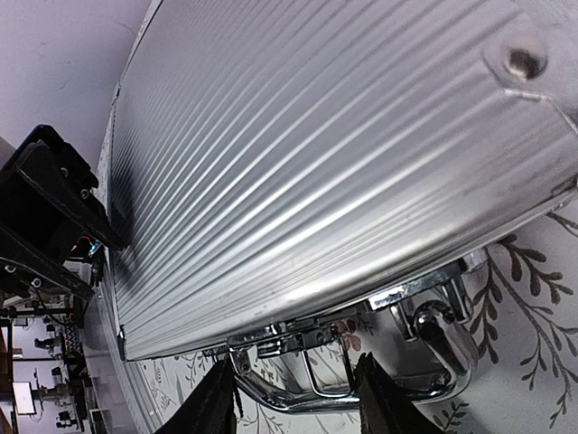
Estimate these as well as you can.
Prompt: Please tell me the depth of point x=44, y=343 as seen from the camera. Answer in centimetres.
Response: approx. 267.5 centimetres

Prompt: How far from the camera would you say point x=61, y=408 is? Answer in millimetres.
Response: approx. 2215 millimetres

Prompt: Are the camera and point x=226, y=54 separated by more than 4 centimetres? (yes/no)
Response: yes

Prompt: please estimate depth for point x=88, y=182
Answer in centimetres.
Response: approx. 18.1 centimetres

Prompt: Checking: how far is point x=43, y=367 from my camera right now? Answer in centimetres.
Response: approx. 247.2 centimetres

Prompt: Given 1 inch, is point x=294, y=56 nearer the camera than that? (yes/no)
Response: no

